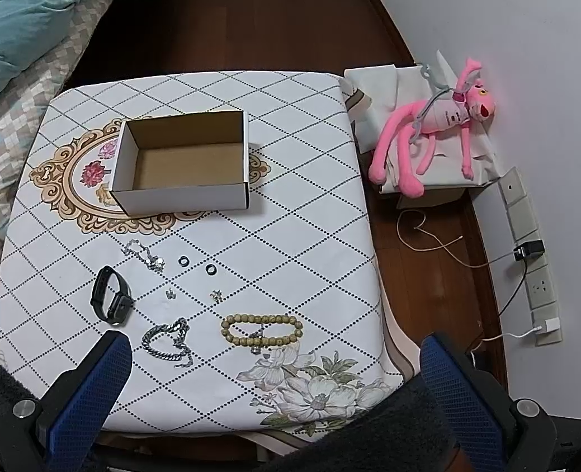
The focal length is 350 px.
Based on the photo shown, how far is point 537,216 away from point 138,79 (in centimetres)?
91.6

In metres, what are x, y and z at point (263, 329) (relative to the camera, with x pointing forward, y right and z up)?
(0.417, -0.033, -0.116)

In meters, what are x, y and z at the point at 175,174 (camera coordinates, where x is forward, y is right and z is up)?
(0.485, -0.170, 0.092)

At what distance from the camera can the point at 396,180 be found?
798 mm

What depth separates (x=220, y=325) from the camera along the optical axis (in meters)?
0.41

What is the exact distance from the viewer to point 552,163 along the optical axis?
594 millimetres

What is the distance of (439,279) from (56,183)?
3.148 ft

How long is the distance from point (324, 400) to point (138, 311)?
261 mm

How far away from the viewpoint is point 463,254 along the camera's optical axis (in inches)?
37.90

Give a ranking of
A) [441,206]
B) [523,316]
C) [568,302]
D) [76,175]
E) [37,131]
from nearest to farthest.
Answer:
[76,175] → [37,131] → [568,302] → [523,316] → [441,206]

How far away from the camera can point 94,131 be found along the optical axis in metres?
0.51

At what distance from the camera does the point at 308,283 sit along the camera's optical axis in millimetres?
444

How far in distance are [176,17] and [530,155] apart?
4.970 ft

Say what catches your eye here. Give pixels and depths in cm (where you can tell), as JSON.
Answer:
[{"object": "chain bracelet", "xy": [167, 339]}, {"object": "smartwatch", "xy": [111, 295], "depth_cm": 41.2}, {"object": "pink plush toy", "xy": [435, 124], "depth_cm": 84.4}, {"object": "box", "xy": [184, 174], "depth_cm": 48.5}, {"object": "beaded bracelet", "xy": [259, 331]}]

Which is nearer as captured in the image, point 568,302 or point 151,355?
point 151,355

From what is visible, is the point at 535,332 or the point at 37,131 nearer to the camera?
the point at 37,131

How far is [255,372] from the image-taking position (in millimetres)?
396

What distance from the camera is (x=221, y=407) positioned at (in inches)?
14.73
